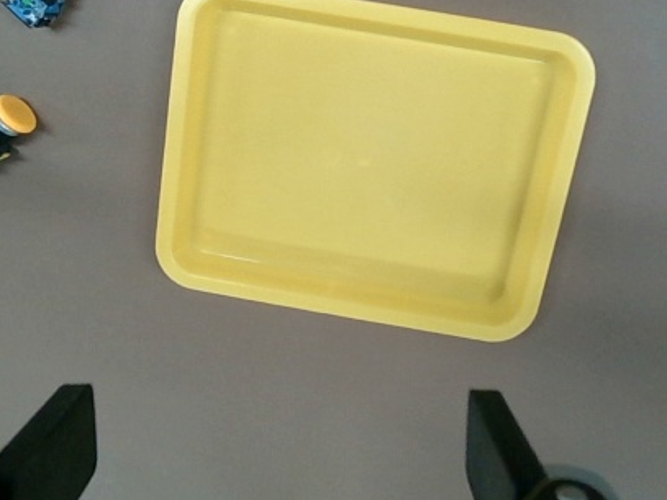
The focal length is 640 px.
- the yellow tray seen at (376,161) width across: 33 cm
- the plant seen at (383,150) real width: No plant in view
